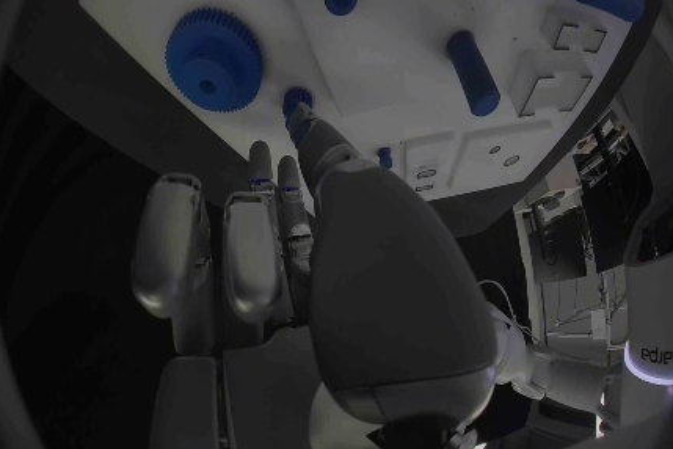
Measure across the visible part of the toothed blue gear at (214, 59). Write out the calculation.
Actual span ~ 5.2 cm
Edge pixels: (214, 8), (214, 110)
Span in the image = 110 - 8 = 102 px
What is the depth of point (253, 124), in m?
0.169
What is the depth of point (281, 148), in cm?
20.0
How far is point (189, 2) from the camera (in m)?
0.079
